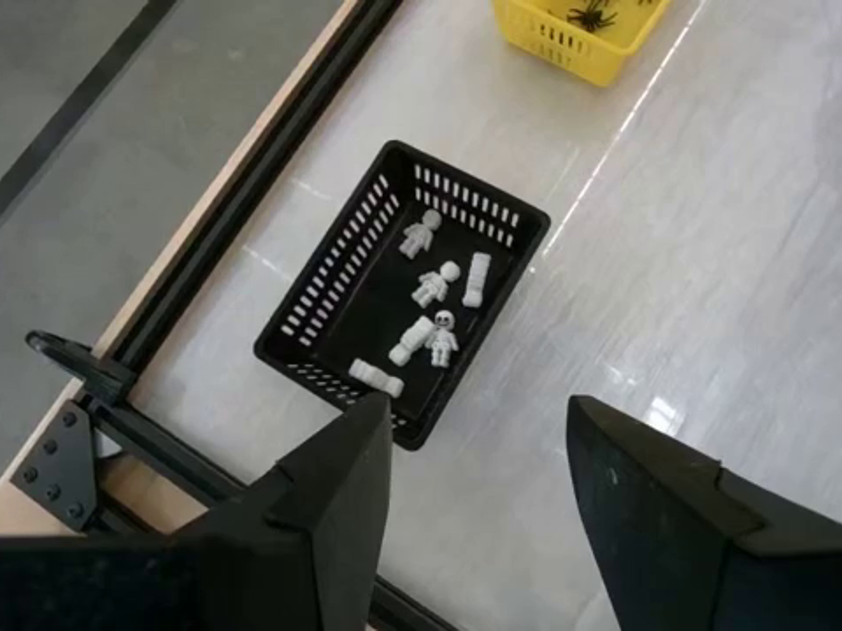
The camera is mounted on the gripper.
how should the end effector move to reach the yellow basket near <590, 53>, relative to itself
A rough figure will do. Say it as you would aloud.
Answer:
right by nine centimetres, up by nine centimetres, forward by thirty-one centimetres
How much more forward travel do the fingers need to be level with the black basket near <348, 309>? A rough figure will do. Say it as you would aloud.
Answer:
twenty-six centimetres
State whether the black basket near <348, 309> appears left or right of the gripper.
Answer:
left
